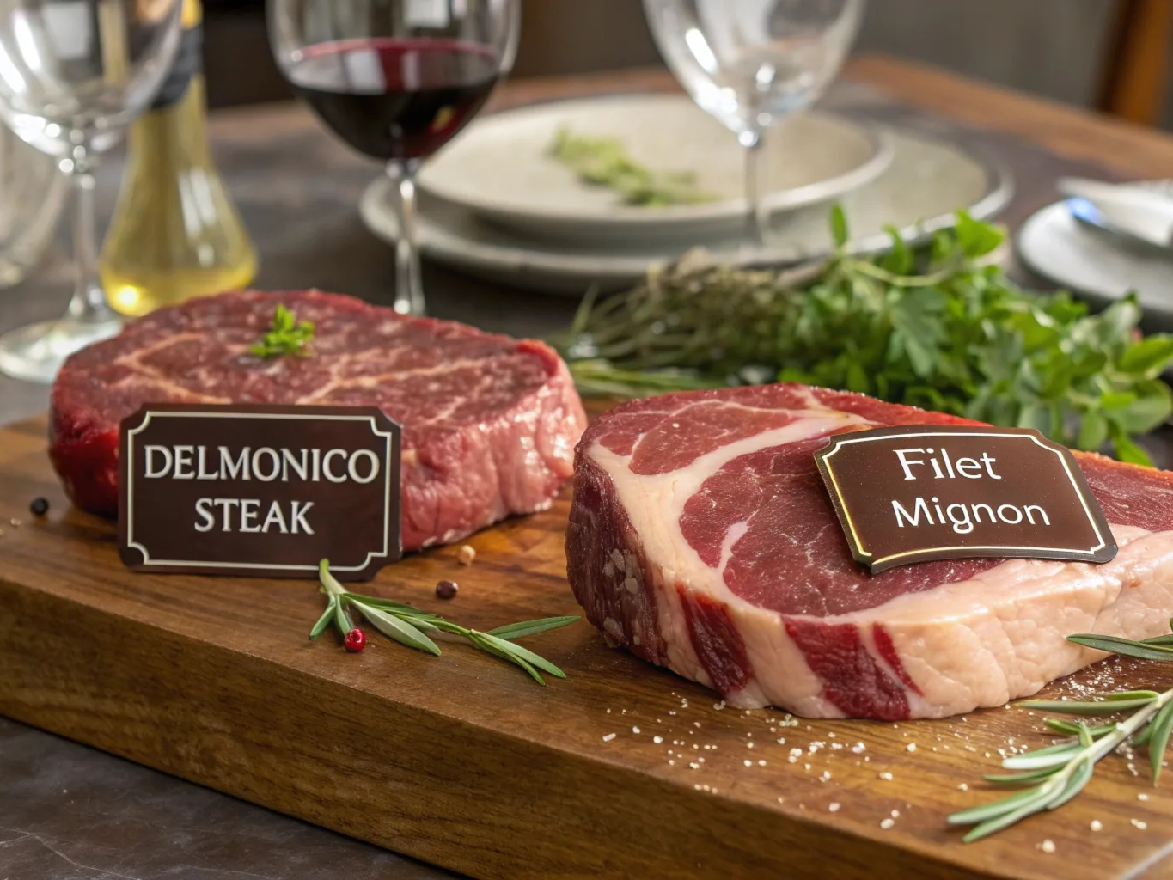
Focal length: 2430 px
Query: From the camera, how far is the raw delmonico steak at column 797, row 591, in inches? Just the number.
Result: 24.4
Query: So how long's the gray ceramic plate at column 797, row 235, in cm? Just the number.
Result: 25.0
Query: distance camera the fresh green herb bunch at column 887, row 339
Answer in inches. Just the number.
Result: 31.1
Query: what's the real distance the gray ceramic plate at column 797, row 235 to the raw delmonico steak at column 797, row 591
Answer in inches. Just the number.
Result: 14.4
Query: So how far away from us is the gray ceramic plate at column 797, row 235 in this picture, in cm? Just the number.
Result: 96.6
